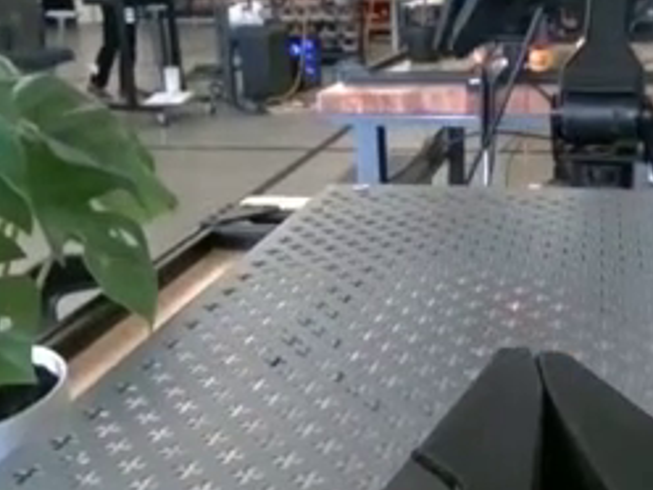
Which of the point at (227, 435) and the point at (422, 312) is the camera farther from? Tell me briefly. The farther one is the point at (422, 312).
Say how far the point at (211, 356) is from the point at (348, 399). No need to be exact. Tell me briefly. Estimated: 6 cm.
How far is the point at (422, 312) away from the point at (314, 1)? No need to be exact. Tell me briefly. 506 cm or so.
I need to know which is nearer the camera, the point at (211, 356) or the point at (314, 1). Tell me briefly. Should be the point at (211, 356).
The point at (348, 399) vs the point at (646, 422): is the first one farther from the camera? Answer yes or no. Yes.
